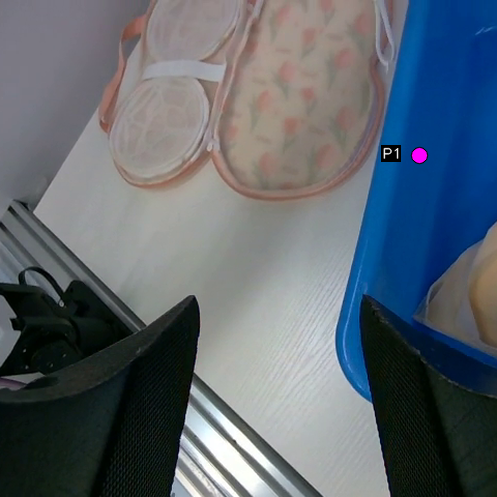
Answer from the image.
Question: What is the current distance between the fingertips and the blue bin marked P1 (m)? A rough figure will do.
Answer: 0.23 m away.

